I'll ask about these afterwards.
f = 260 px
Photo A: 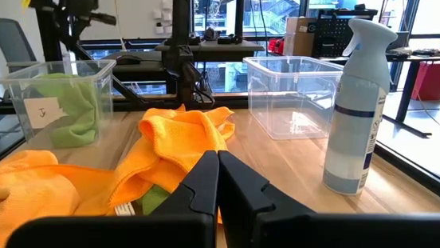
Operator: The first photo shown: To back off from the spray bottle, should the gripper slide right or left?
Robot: left
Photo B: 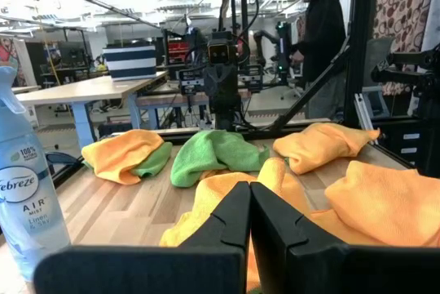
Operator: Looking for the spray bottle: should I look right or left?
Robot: left
